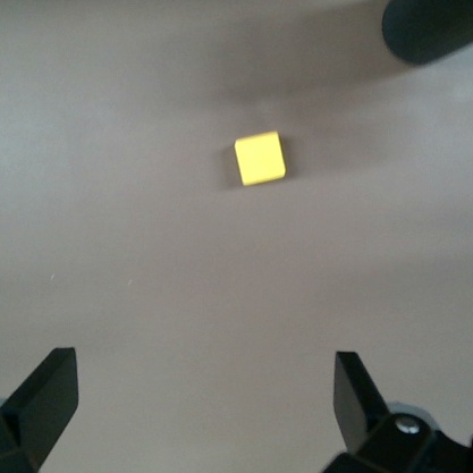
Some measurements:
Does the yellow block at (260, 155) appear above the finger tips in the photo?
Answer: Yes.
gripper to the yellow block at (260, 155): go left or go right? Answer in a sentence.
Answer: The lateral correction needed for the yellow block at (260, 155) is to the right.
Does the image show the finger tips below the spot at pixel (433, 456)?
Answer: No.
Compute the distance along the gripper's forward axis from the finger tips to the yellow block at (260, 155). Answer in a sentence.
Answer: Projected onto the approach axis, the distance from the fingertips to the yellow block at (260, 155) comes to 0.346 meters.
